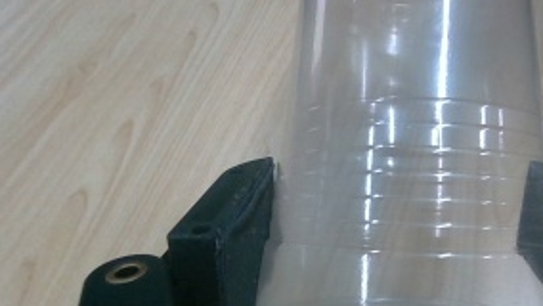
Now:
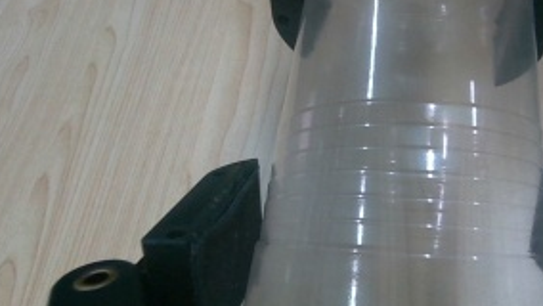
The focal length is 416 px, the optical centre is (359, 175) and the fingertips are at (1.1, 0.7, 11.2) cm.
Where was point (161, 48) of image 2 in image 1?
[260, 31]
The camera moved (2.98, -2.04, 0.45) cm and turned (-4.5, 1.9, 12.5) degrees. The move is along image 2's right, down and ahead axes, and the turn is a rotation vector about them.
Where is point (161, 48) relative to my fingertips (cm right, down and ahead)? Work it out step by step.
Same point in image 1: (260, 31)
Lens distortion: small
With the camera's turn undone = (260, 31) rotated by (4.5, -1.9, -12.5) degrees = (209, 20)
Disparity in x = 209 - 161 = 48 px
Pixels from centre = 209 - 359 = -150 px
Depth = (focal length * move right - pixels from centre * move ahead) / disparity = (416 * 2.98 - (-150) * 0.45) / 48 = (1239.68 - (-67.5)) / 48 = 1307.18 / 48 = 27.2 cm
Right of the camera = (x - centre x) * depth / focal length = (161 - 359) * 27.2 / 416 = -12.9 cm
Down from the camera = (y - centre y) * depth / focal length = (48 - 175) * 27.2 / 416 = -8.3 cm
From the fingertips = (right, down, depth) - fingertips = (-12.9, -8.3, 27.2) - (1.1, 0.7, 11.2) = (-14.0, -9.0, 16.0) cm
If I closed now, would that point be between the fingertips? no
